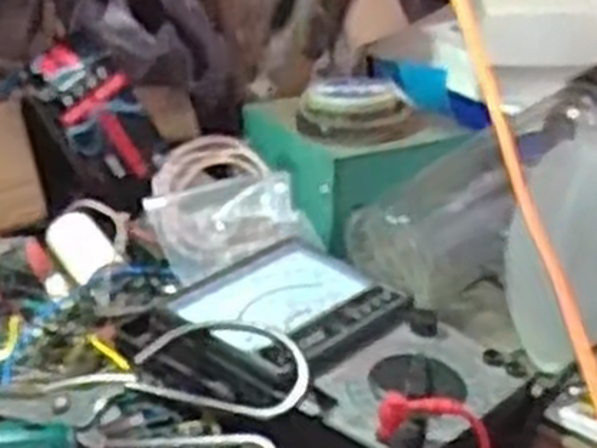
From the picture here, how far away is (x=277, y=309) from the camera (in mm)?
568

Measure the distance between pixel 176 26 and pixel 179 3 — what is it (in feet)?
0.059

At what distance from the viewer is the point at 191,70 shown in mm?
807

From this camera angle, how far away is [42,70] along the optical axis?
0.677m

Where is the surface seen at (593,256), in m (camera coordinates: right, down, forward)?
(0.149, 0.017, 0.575)

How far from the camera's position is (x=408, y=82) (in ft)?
2.597

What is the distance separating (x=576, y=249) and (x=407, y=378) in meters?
0.116

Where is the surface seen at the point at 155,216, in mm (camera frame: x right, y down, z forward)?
(-87, -4, 668)

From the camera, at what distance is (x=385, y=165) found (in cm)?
67.6

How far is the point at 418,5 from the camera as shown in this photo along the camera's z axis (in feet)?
3.498

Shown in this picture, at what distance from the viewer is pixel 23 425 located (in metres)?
0.507

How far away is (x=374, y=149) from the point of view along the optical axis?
0.674 metres

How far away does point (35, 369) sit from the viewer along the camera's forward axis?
59.2 centimetres

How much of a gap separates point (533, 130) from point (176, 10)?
0.276m

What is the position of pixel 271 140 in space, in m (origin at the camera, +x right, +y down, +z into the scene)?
(-0.019, -0.056, 0.752)
